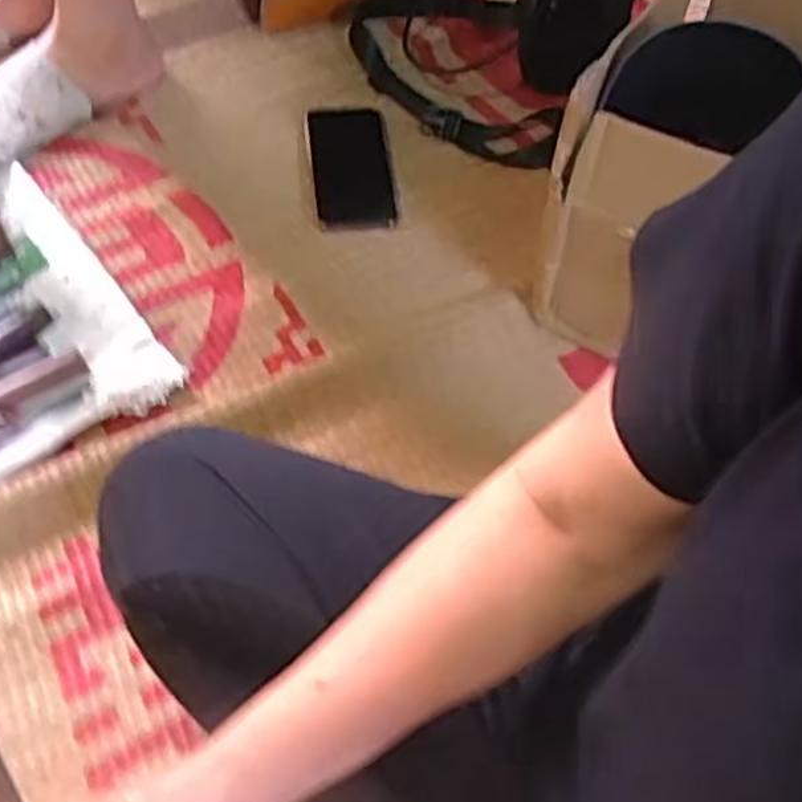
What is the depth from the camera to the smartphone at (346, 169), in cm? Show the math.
Opposite edges: (352, 107), (352, 231)
Actual span across the view ≈ 12.0 cm
Apparent span = 231 - 107 = 124 px
Focal length ≈ 910 px
Depth = focal length * actual span / apparent span = 910 * 12.0 / 124 = 88.1 cm
